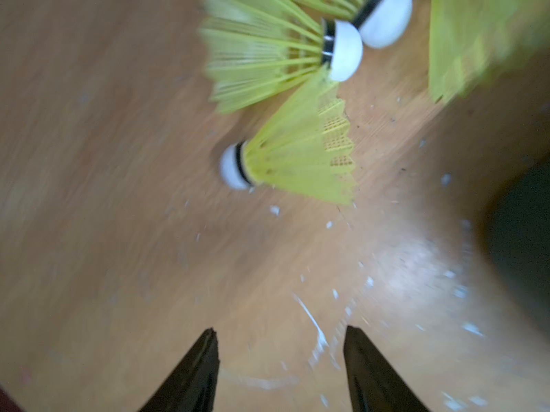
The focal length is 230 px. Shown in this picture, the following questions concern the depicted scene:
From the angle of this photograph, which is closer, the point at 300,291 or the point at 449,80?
the point at 449,80

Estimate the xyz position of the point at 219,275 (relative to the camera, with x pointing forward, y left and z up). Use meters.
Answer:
(0.181, 0.043, -0.051)

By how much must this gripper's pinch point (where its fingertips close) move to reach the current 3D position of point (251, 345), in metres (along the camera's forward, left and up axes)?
(0.093, 0.019, -0.056)

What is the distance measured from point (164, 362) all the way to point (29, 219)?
6.64 inches

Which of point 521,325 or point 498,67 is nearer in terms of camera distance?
point 498,67

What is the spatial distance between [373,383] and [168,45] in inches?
7.73

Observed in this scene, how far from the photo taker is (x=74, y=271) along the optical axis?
0.21 meters

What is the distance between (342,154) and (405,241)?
0.224ft

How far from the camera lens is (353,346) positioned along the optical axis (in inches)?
3.08

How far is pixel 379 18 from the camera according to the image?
0.378ft

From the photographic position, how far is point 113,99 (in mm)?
168

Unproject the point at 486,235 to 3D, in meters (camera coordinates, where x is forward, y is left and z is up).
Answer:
(0.143, -0.131, -0.017)

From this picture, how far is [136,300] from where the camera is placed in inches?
7.87

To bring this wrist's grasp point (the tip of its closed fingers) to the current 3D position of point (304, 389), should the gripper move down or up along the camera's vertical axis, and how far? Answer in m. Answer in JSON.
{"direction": "down", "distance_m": 0.089}

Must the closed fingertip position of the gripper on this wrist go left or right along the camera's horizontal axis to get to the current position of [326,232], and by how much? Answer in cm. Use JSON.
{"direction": "right", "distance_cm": 3.5}

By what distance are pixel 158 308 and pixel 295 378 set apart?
0.414 feet

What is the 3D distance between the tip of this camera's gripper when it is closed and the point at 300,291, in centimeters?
7.9

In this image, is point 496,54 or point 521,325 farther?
point 521,325

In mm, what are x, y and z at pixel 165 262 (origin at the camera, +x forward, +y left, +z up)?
(187, 89, -43)

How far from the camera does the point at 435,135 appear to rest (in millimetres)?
137

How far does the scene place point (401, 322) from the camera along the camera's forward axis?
16.2cm

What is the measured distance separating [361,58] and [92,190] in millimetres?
215

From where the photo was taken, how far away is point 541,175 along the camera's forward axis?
129 millimetres

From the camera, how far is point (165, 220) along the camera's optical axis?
179mm

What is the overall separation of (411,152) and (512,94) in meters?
0.06
